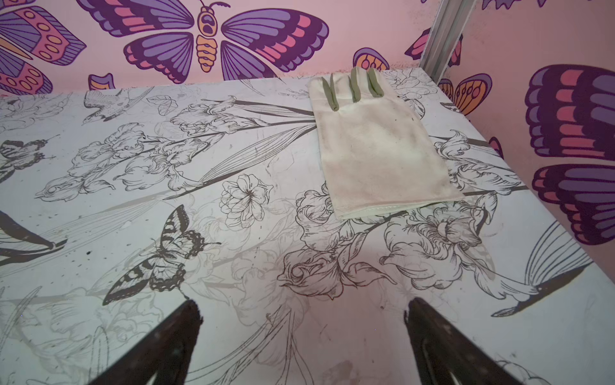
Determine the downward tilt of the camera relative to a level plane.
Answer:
52 deg.
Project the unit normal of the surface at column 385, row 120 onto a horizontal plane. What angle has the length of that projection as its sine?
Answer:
3 deg.
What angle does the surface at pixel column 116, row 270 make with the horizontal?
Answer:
0 deg.
